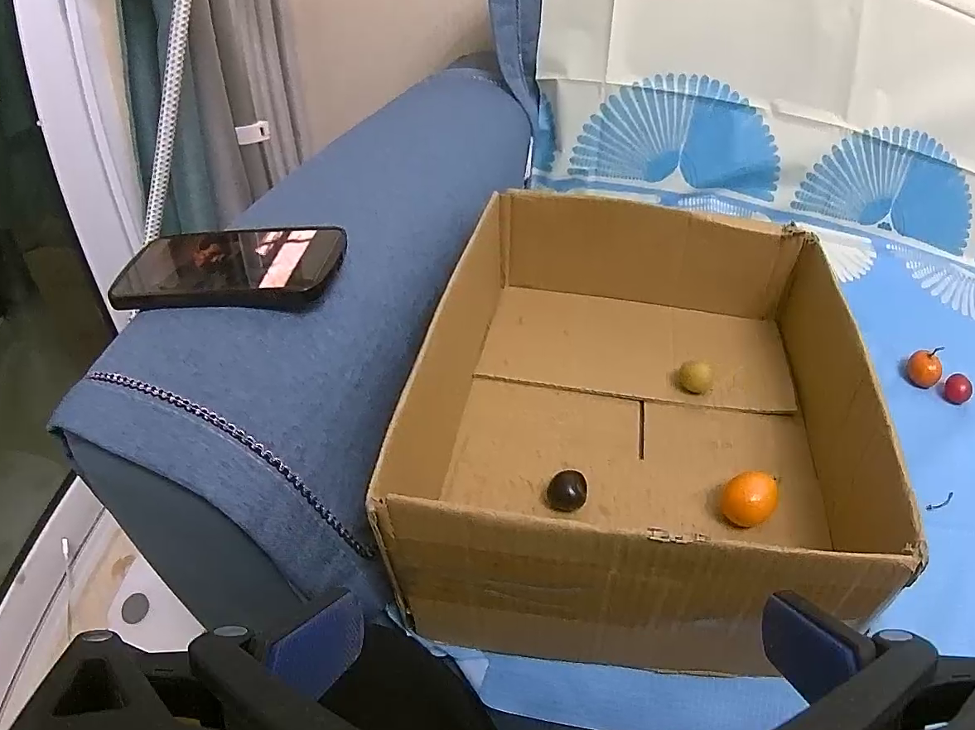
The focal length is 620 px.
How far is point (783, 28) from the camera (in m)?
0.588
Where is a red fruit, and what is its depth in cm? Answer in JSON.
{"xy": [958, 388], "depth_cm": 52.2}
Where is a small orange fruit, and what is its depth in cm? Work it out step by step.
Location: (751, 492)
Edges: (749, 471), (749, 526)
Span in the image = 526 − 471 = 55 px
Physical span ≈ 3.5 cm
Depth = focal length × physical span ÷ span in the image = 620 × 3.5 ÷ 55 = 39.5 cm
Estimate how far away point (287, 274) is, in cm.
32.8
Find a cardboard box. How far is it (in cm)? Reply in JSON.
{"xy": [572, 309], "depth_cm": 54.5}
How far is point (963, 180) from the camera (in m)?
0.646
